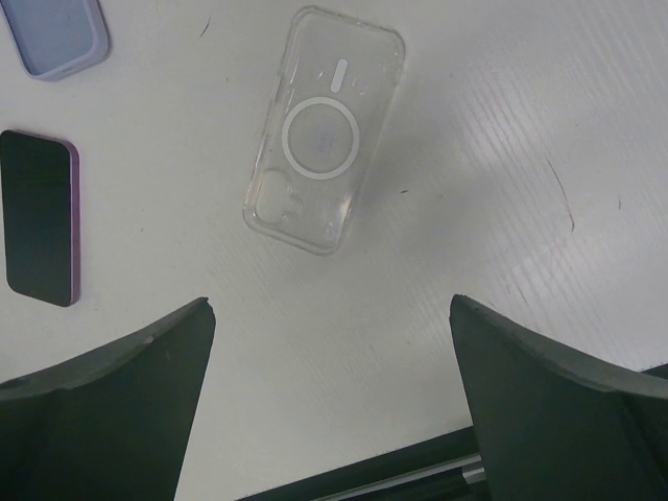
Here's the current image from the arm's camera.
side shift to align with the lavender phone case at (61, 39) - left 20 centimetres
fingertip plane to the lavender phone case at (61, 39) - 24 centimetres
